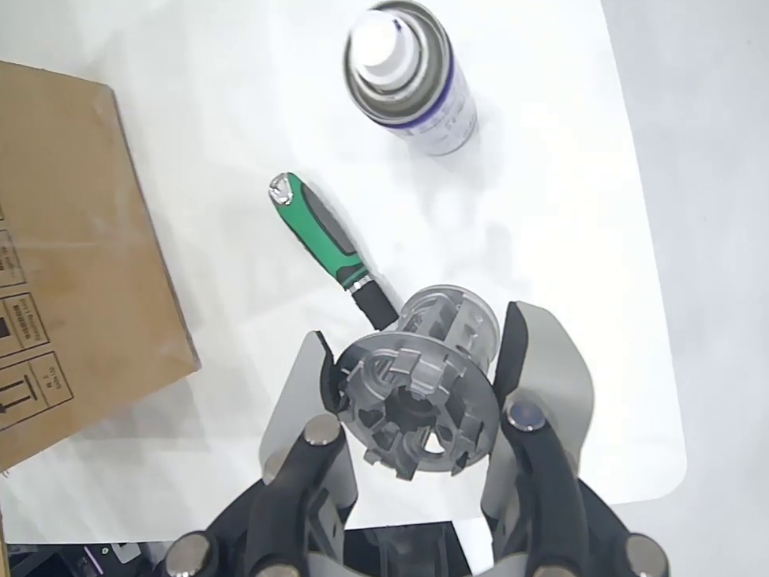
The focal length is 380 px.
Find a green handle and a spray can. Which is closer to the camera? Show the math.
Green handle: pixel (296, 202), depth ≈ 24.7 cm
Spray can: pixel (404, 77), depth ≈ 13.9 cm
Depths: 13.9 < 24.7
Closer: spray can
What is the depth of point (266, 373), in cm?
32.4
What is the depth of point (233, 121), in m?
0.27
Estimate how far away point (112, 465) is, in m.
0.41
